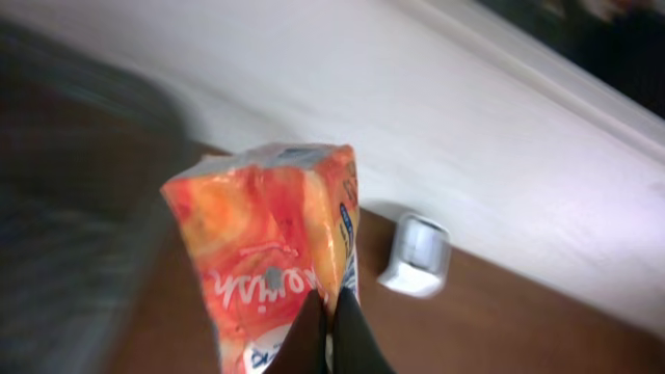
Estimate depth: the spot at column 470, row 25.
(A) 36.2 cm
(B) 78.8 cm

A

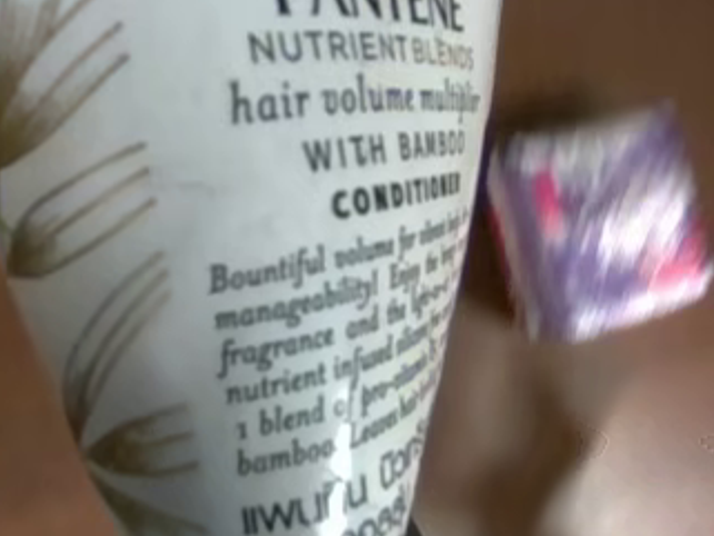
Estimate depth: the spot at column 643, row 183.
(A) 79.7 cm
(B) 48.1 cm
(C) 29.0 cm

B

